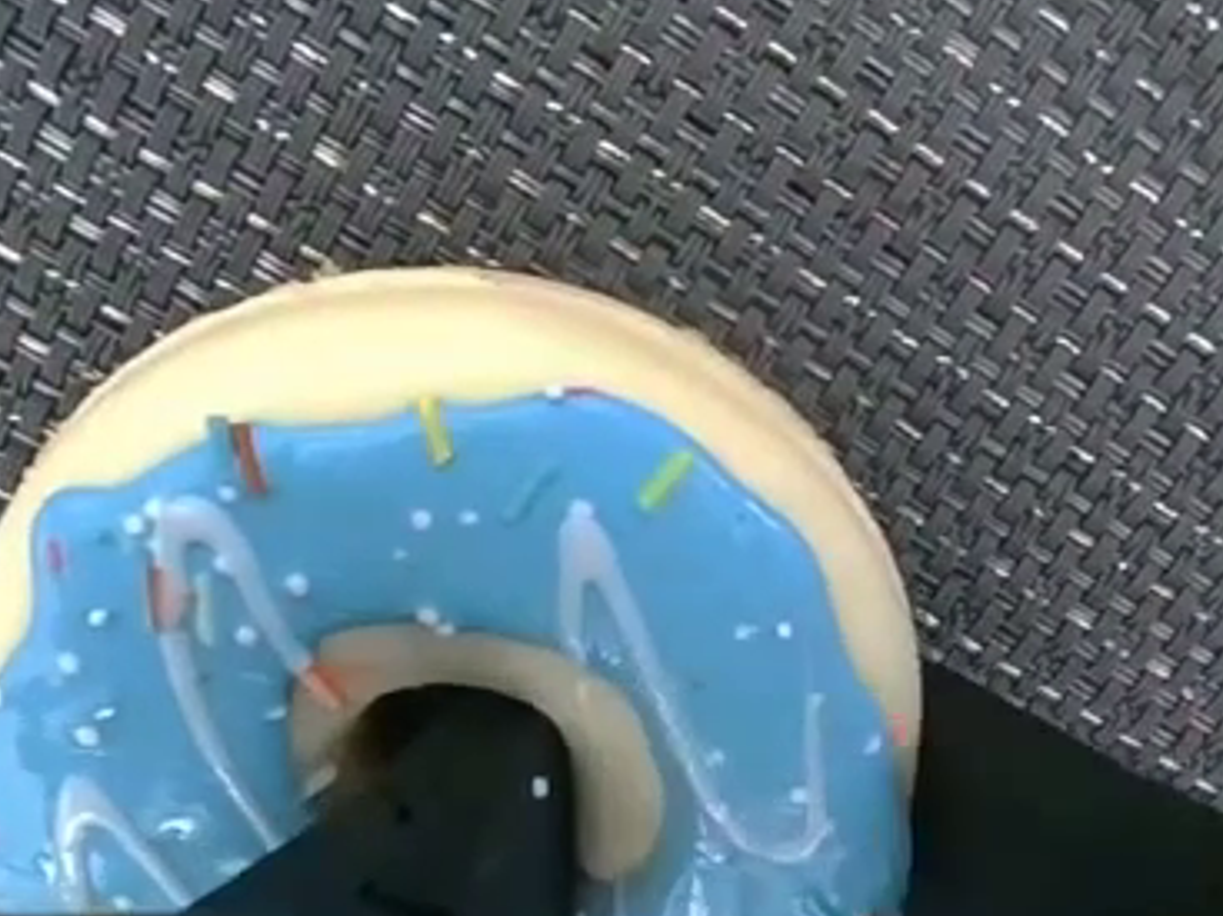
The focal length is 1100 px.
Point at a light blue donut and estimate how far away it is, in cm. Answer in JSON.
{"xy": [571, 541], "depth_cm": 8.2}
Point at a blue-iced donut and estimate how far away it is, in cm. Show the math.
Location: (424, 477)
Edges: (11, 512), (903, 798)
Apparent span = sqrt((903 - 11)**2 + (798 - 512)**2) = 937 px
Actual span ~ 7.5 cm
Depth = focal length * actual span / apparent span = 1100 * 7.5 / 937 = 8.8 cm
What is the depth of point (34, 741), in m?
0.09
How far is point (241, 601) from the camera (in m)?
0.08
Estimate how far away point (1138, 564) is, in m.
0.11
